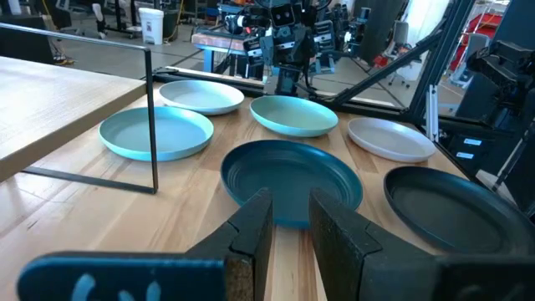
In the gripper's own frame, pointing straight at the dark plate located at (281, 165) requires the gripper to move down.
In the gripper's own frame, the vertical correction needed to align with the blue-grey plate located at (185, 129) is 3.1 inches down.
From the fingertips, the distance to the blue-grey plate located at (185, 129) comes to 17.7 inches.
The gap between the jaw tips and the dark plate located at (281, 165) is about 13.0 inches.
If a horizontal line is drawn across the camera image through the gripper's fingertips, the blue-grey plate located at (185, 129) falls above it.
